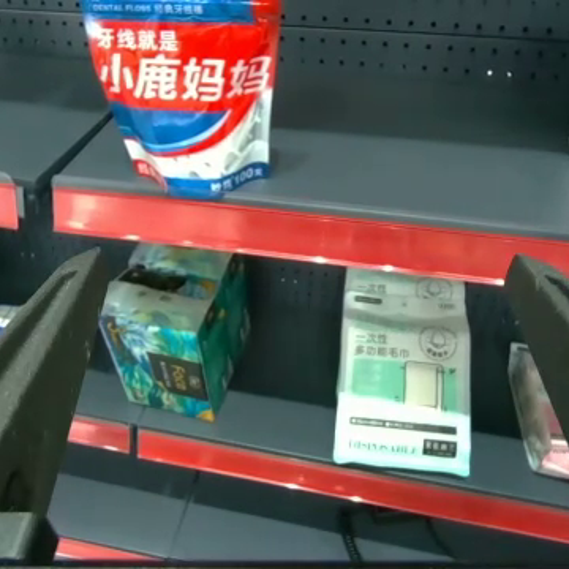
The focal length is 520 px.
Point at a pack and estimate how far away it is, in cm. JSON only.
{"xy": [185, 52], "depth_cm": 38.1}
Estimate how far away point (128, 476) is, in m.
1.173
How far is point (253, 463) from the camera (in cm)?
74.9
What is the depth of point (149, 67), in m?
0.393
